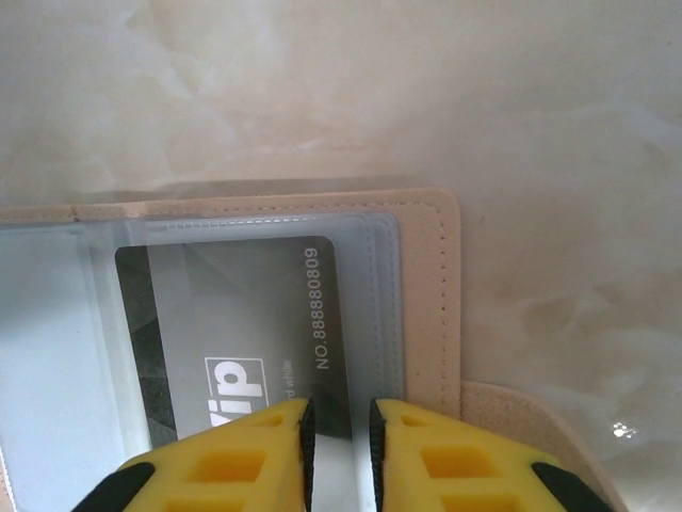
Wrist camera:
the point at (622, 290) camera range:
8 cm
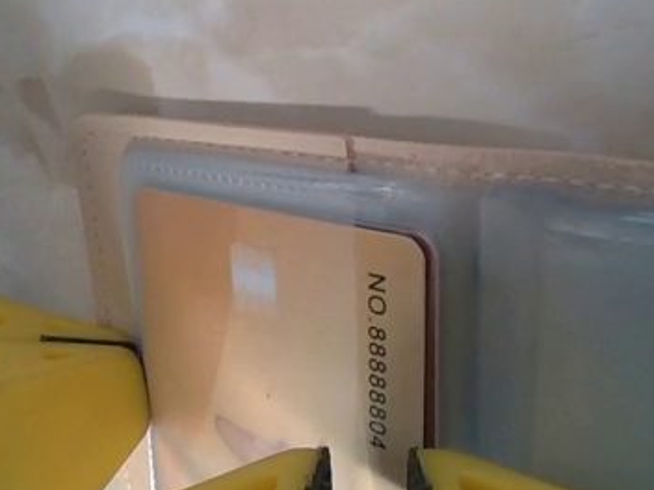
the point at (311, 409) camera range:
11 cm
